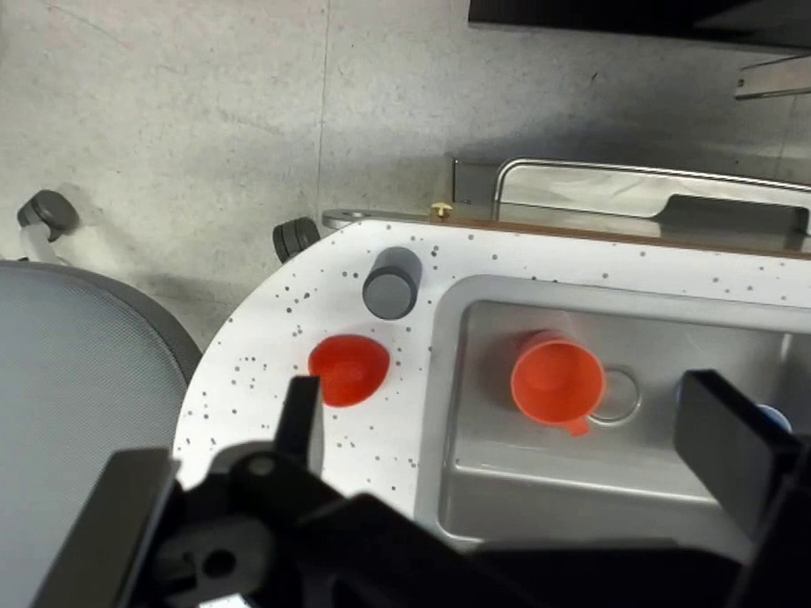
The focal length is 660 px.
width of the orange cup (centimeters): 5.8
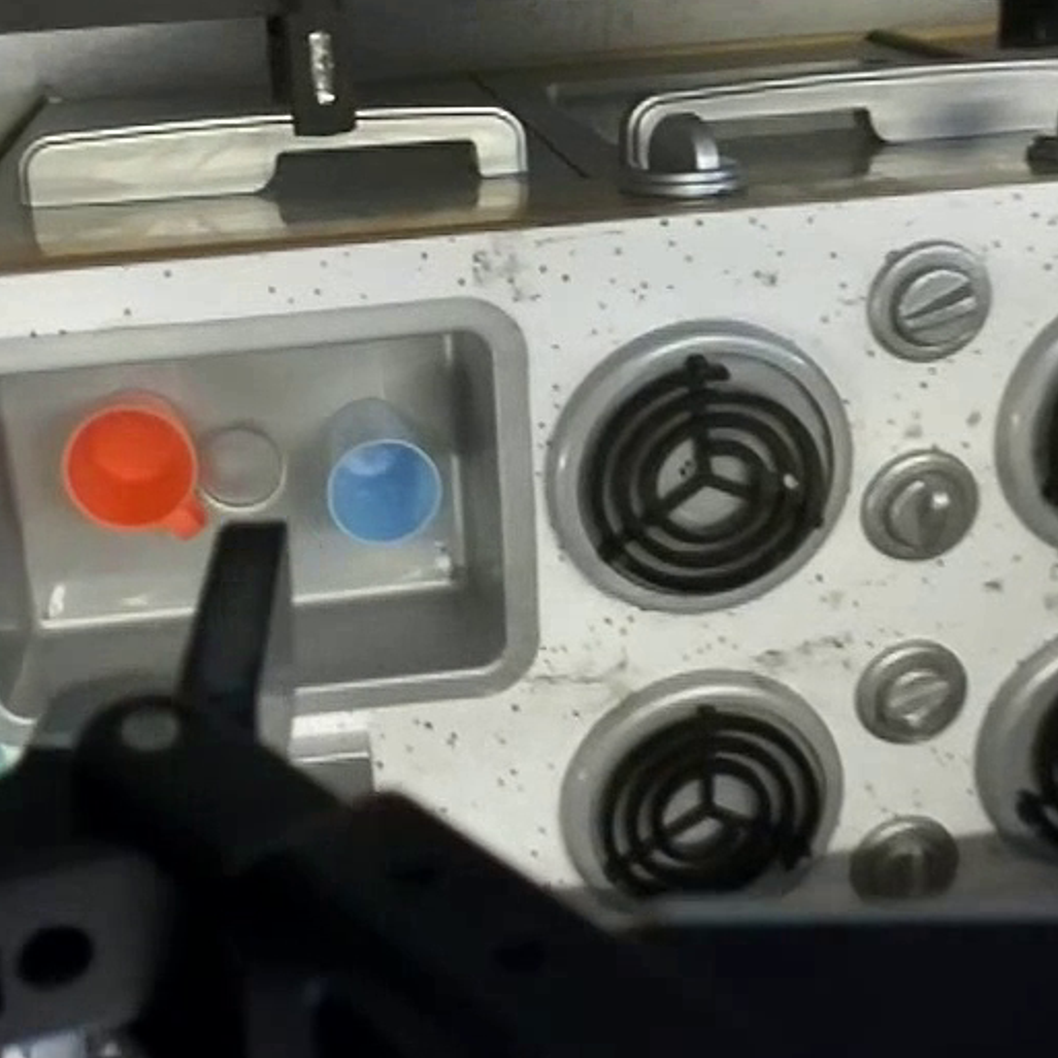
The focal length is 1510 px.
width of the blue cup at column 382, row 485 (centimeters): 5.1
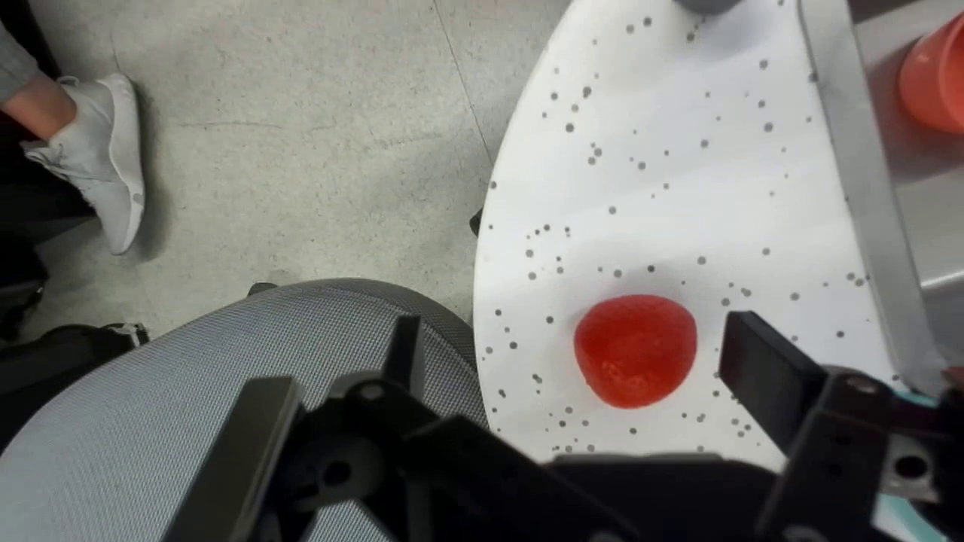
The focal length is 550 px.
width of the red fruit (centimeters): 4.4
